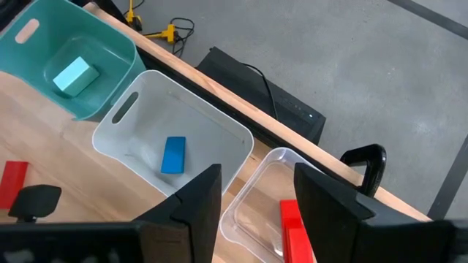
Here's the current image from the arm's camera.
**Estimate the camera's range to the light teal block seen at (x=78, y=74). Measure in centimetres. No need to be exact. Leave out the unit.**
39

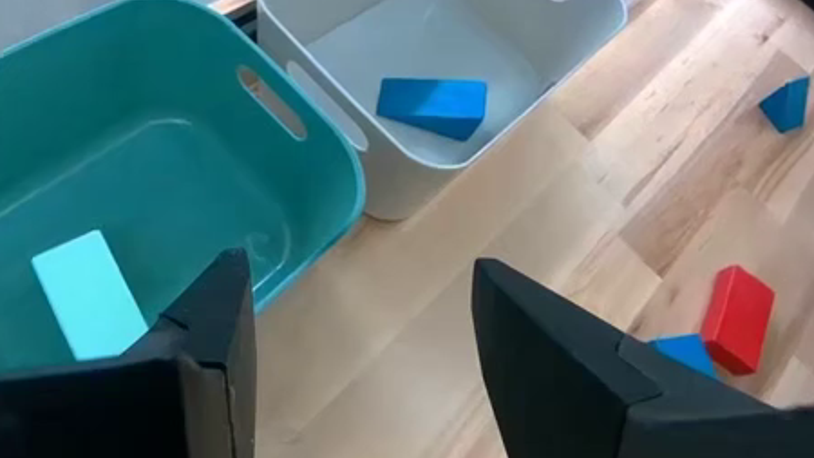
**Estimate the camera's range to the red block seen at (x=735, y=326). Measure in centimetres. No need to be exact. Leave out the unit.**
34

